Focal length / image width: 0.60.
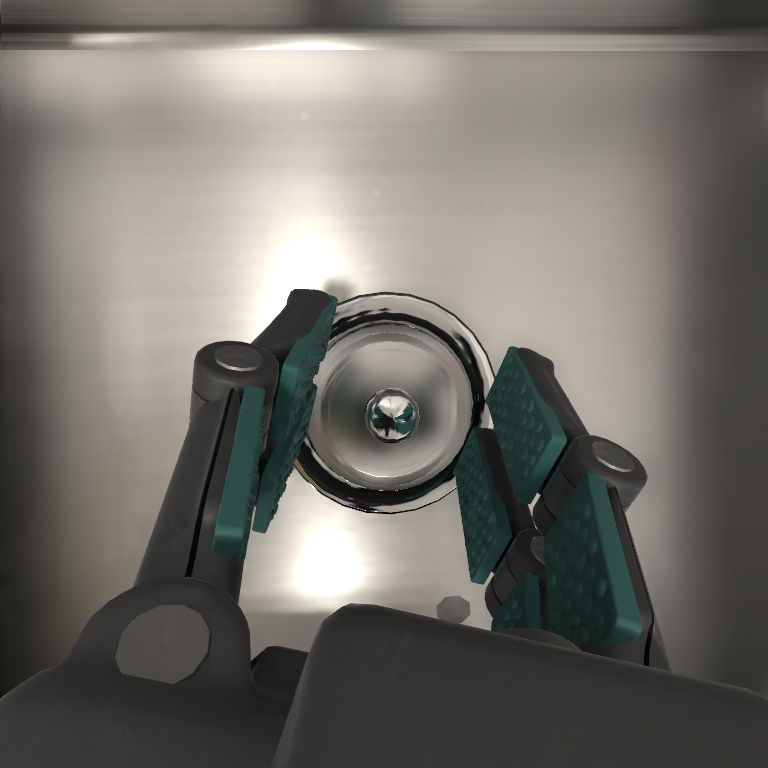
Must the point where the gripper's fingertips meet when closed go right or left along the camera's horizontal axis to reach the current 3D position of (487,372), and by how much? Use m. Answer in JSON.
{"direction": "right", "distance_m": 0.038}

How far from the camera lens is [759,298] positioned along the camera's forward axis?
199 millimetres

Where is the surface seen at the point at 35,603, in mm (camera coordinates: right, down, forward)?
(-142, 90, 193)

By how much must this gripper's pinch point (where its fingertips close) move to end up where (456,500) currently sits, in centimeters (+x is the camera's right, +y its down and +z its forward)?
(2.6, 3.8, 6.4)

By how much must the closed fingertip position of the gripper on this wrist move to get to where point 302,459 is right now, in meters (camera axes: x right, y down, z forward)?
(-0.038, 0.020, 0.057)

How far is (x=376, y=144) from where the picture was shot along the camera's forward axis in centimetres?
18.4

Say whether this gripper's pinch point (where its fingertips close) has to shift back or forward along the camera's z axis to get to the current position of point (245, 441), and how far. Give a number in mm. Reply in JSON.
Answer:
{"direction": "back", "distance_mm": 62}

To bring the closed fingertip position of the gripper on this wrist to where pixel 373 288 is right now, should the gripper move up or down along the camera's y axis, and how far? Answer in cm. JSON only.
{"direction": "up", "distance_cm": 4.9}

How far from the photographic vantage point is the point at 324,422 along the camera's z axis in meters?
0.186

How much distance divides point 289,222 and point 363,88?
58 mm

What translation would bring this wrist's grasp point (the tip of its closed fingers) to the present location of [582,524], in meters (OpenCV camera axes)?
(0.031, 0.015, -0.051)

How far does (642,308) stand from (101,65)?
230mm

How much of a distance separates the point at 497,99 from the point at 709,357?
5.41 inches

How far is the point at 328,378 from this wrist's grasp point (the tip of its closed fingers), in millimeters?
57

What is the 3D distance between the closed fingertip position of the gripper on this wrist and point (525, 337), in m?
0.085

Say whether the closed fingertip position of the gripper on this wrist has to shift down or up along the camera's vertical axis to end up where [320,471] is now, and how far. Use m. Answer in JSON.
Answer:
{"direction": "down", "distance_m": 0.025}

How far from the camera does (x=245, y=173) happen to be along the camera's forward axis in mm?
182

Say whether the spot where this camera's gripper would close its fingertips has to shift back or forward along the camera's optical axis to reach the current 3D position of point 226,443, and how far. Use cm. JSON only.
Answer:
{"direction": "back", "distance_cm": 6.4}

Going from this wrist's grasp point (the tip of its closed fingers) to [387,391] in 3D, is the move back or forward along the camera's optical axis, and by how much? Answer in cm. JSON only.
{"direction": "forward", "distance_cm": 3.3}

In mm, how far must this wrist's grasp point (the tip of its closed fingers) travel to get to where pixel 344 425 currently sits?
54
